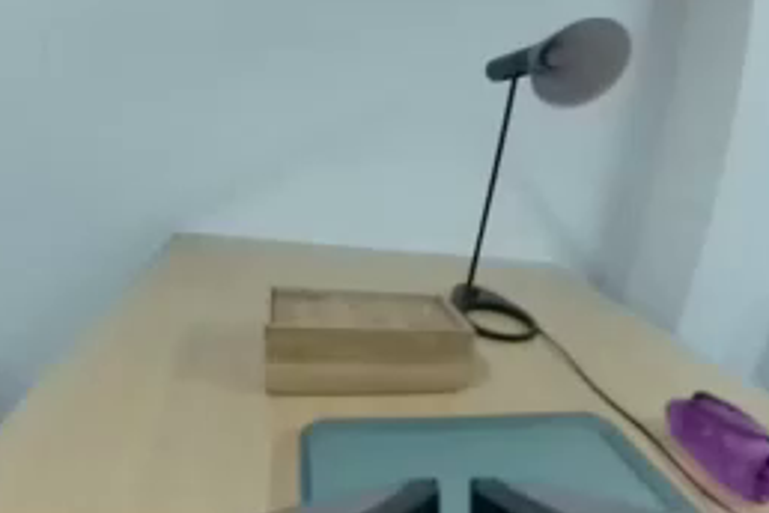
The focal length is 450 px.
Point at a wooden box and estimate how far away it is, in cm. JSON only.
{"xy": [326, 341], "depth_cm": 42.7}
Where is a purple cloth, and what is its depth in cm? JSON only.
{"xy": [728, 445], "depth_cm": 38.0}
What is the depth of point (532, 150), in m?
1.170
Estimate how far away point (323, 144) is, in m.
0.984
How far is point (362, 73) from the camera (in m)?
0.967
